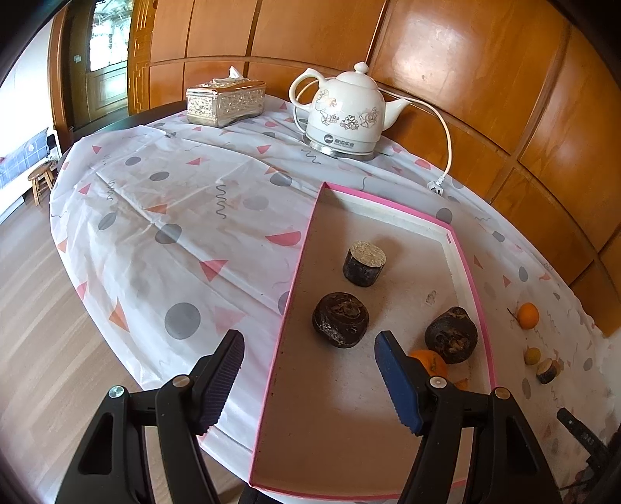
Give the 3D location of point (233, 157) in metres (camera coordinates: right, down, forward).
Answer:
(-0.114, -0.172, 0.324)

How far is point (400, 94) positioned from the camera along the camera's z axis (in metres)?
0.388

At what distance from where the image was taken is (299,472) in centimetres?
11.0

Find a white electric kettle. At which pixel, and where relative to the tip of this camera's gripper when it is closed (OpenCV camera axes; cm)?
(344, 116), offset (6.1, -29.7, 21.4)

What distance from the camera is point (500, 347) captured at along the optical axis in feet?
0.679

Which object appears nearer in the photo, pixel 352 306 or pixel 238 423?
pixel 238 423

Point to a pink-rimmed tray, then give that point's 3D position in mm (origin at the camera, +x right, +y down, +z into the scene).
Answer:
(328, 258), at (20, -11, 229)

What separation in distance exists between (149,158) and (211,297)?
0.312m

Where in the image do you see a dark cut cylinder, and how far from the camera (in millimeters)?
[364, 264], 196 millimeters

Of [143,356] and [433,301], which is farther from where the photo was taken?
[433,301]

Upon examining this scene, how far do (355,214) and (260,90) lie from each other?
42.6 cm

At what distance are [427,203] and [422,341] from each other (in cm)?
23.4

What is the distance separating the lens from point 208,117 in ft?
1.319

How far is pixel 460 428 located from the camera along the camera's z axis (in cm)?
4.8

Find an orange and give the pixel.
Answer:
(429, 363)

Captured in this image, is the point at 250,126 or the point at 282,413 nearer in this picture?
the point at 282,413

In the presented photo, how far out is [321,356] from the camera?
0.543 ft

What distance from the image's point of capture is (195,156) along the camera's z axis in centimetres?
32.2

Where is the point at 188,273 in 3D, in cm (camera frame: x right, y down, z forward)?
(-10.2, 0.3, 18.7)

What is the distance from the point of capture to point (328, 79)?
1.119ft

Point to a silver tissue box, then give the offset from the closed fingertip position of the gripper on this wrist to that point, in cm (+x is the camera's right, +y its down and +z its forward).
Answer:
[225, 101], offset (-17.3, -38.8, 25.5)

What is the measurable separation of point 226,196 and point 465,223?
0.365m
